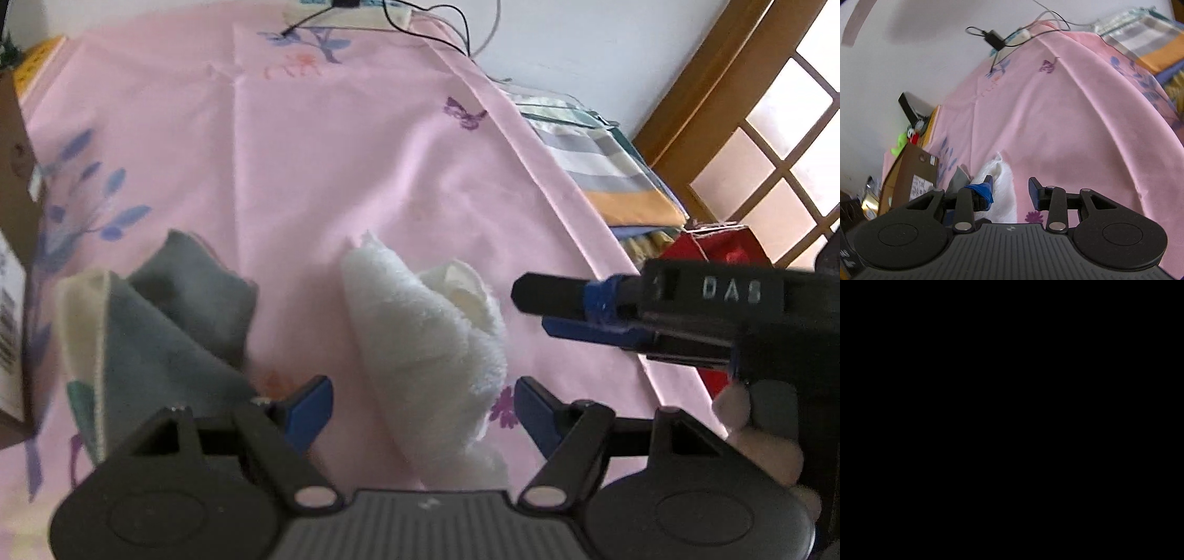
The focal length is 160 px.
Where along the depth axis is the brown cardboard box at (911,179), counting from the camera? 32.0 cm
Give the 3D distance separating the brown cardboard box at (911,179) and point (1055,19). 65.9 cm
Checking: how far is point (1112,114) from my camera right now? 16.8 cm
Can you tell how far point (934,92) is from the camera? 65.8 cm
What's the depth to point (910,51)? 48.6 cm
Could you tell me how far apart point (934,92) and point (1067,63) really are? 61.2 cm
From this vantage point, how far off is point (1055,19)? 43.2 cm
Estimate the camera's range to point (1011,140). 26.5 cm
